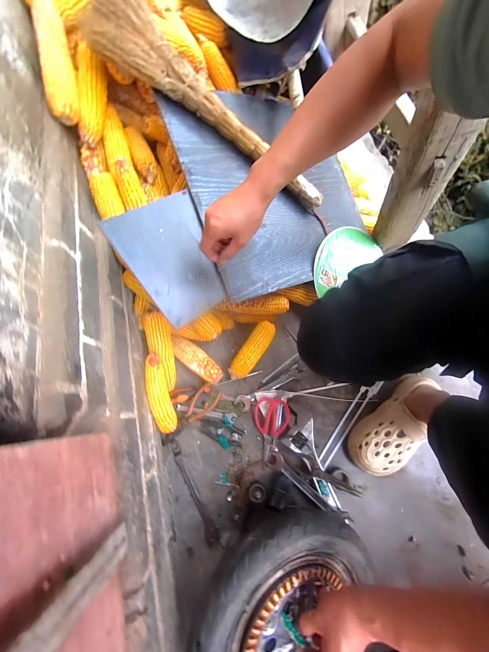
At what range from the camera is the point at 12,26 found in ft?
1.504

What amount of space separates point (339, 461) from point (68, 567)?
0.522 m

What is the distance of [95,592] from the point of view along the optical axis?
0.253 meters

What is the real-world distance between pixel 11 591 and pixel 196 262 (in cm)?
47.1

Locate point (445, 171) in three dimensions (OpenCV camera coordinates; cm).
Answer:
(39.8, -30.4, 46.9)

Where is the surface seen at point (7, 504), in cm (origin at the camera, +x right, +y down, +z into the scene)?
(-22.0, 16.6, 21.4)

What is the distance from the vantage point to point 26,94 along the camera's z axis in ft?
1.434

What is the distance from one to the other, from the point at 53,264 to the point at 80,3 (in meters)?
0.576

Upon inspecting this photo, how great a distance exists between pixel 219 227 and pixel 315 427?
50.2cm

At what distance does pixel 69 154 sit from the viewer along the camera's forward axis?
0.511 meters

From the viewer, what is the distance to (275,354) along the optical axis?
640 millimetres

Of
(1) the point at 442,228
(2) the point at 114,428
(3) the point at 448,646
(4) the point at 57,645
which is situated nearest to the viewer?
(4) the point at 57,645

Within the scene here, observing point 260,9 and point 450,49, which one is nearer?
point 450,49

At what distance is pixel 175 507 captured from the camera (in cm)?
53.2

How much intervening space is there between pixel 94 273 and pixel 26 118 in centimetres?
27.3

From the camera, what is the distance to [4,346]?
274 mm

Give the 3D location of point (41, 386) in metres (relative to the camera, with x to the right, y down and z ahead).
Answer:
(-0.265, 0.080, 0.305)

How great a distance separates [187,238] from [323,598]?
25.55 inches

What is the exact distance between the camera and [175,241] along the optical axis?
47.1 centimetres

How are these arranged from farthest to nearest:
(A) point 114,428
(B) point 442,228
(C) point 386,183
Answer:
(B) point 442,228
(C) point 386,183
(A) point 114,428

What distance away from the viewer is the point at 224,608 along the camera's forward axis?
1.060 feet

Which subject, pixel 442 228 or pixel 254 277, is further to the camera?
pixel 442 228

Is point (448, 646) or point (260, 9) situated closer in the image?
point (448, 646)
